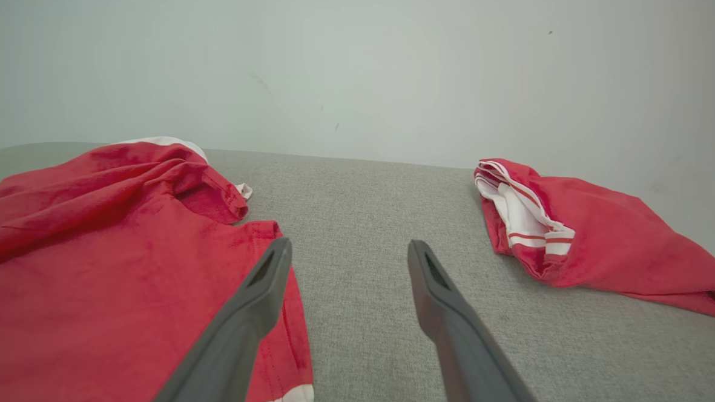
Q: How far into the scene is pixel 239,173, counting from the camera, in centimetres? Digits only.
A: 36.3
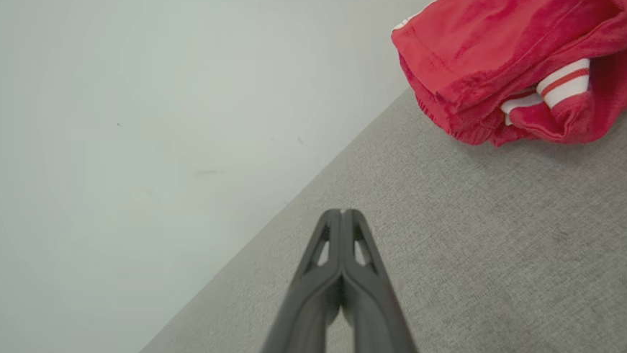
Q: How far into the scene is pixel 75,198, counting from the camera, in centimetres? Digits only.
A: 36.8
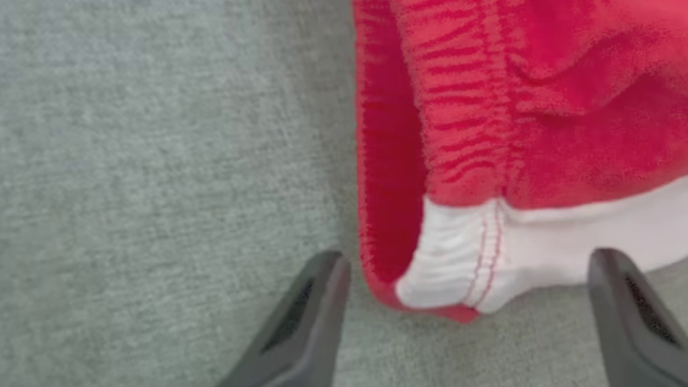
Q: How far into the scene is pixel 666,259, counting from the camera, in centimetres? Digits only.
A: 13.1
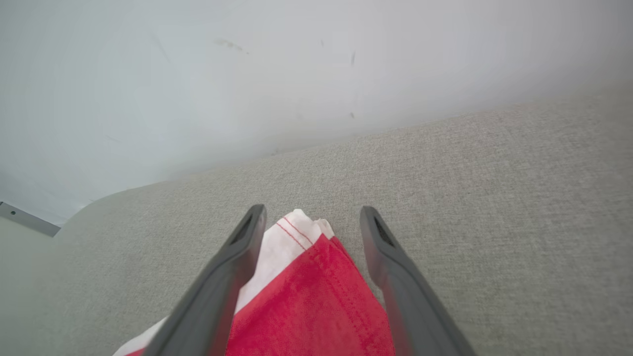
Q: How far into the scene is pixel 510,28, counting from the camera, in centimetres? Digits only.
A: 27.0
